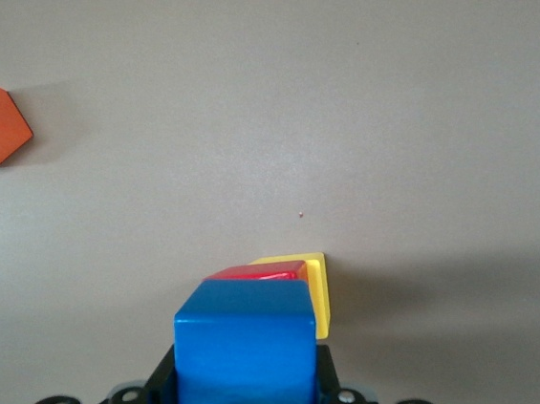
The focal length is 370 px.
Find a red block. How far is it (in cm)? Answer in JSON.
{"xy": [286, 269], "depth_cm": 20.1}
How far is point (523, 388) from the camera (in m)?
0.249
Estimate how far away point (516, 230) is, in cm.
24.6
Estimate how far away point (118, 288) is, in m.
0.305
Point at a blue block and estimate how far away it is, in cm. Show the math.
Position in the image: (246, 344)
Endpoints: (176, 361), (315, 361)
Span in pixels = 315 - 176 = 139 px
Physical span ~ 5.1 cm
Depth = focal length * physical span / span in pixels = 370 * 5.1 / 139 = 13.6 cm
